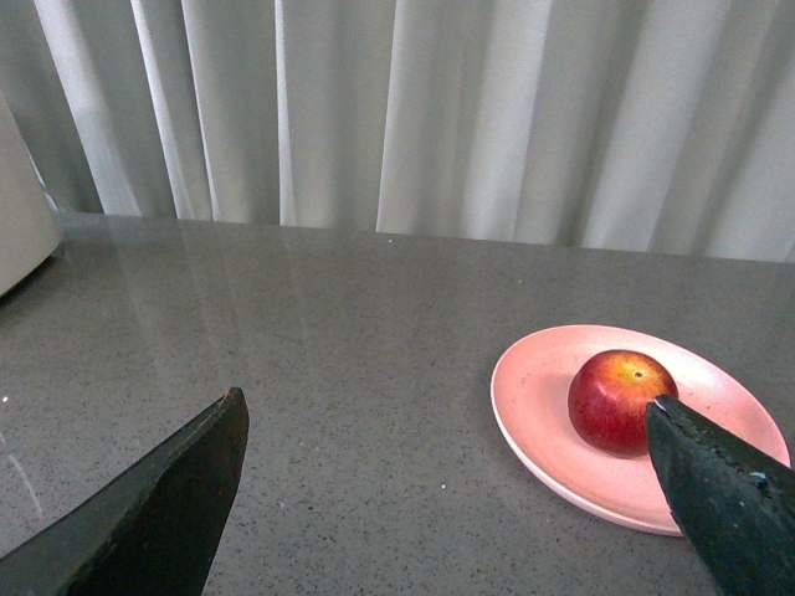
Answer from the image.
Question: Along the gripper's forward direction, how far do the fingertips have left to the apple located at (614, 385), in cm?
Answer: approx. 20.6 cm

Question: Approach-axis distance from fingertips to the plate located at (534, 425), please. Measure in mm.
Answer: approx. 228 mm

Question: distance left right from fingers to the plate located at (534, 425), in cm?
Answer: right by 10.6 cm

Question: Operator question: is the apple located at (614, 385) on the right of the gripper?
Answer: yep

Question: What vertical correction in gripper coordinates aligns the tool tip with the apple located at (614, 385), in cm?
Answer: down by 16.2 cm

